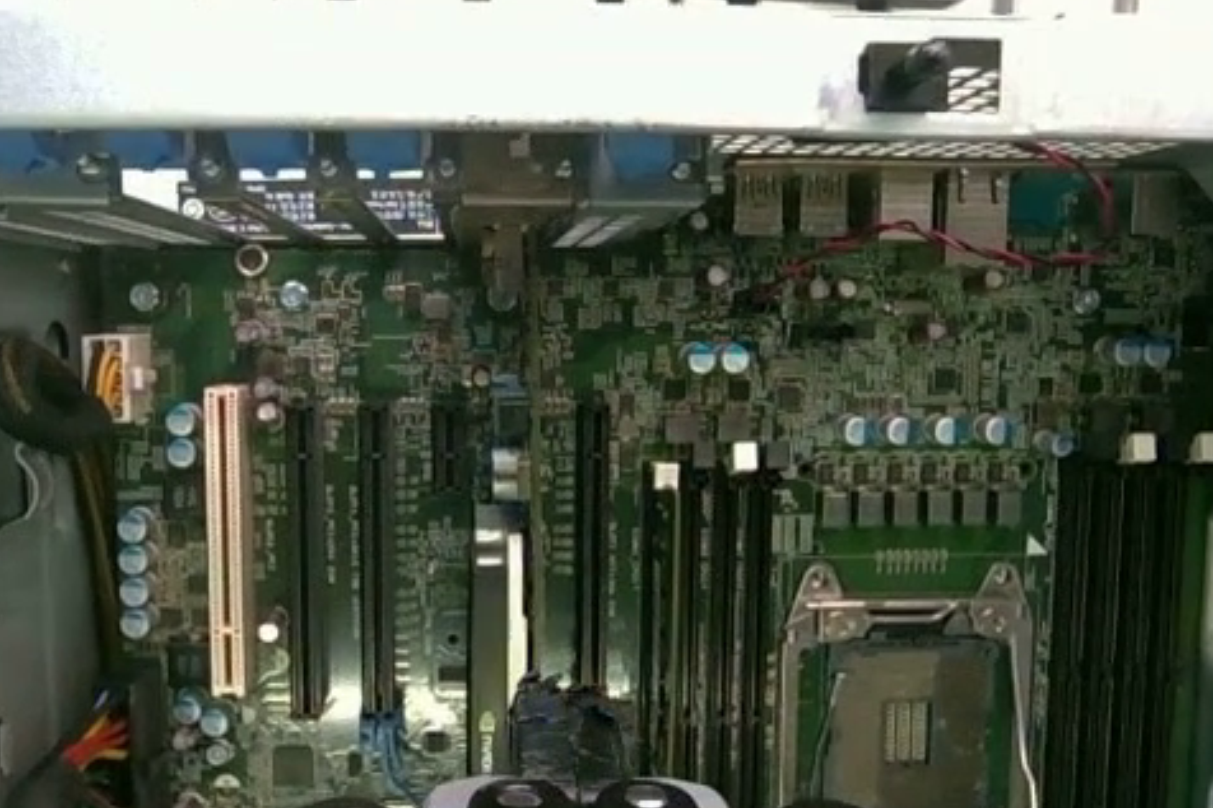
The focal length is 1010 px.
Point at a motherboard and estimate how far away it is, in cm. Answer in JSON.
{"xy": [724, 480], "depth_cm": 28.9}
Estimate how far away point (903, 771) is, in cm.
30.0
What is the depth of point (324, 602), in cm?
28.9
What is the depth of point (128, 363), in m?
0.26
